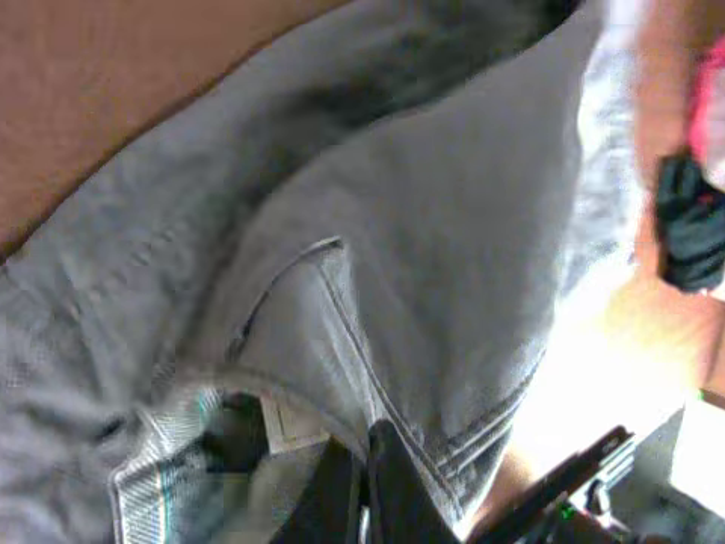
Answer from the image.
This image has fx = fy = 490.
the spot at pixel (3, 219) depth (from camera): 19.2 cm
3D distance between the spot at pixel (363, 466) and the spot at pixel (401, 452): 0.7 cm
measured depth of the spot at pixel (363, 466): 7.6 cm
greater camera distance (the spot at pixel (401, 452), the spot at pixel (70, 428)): the spot at pixel (70, 428)
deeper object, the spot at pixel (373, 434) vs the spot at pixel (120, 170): the spot at pixel (120, 170)
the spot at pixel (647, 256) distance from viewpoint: 56.6 cm
